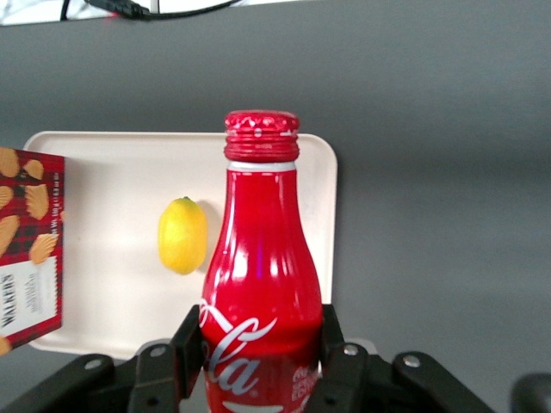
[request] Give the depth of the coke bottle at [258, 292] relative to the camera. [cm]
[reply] approx. 11.6 centimetres
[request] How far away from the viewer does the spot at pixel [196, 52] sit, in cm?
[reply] approx. 38.1 centimetres
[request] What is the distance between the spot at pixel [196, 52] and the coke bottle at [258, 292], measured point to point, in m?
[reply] approx. 0.349 metres
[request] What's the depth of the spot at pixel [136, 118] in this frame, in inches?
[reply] approx. 15.4 inches
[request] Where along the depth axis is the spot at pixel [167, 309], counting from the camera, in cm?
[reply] approx. 38.5 centimetres
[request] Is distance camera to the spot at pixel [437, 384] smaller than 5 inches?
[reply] yep
